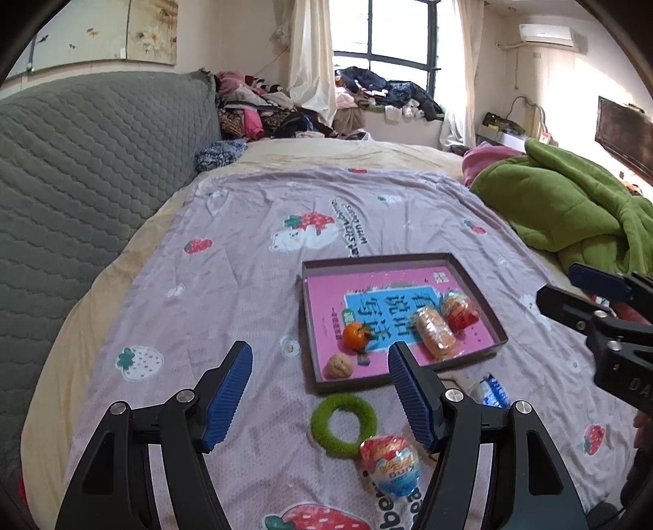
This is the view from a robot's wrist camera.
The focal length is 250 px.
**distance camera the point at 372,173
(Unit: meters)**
Around 0.847 m.

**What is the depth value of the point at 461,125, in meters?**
I'd say 2.093 m.

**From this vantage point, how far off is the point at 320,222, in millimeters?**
Close to 580 mm.

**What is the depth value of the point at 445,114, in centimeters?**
Depth: 225.4 cm.

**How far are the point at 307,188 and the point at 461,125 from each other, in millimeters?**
Just about 2525 mm.

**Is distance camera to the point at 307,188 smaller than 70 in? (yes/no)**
Yes.

